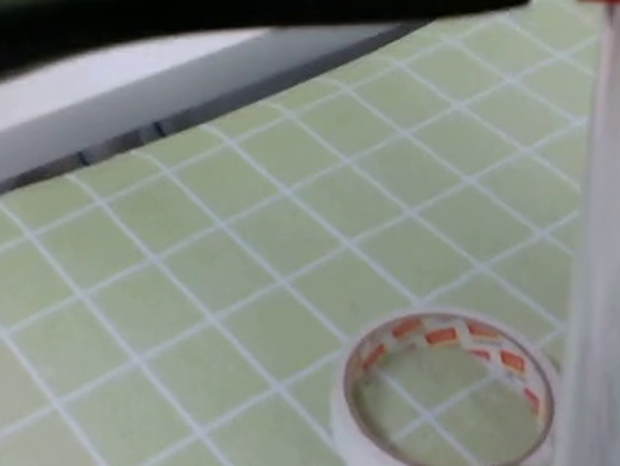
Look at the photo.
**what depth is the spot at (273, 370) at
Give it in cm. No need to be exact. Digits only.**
48

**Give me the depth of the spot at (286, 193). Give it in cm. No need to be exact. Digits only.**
57

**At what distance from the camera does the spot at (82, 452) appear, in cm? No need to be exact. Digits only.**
45

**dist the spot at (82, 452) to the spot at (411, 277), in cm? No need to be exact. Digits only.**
18

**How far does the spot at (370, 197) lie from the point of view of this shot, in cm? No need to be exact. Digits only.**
57

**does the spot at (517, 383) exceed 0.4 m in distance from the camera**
Yes

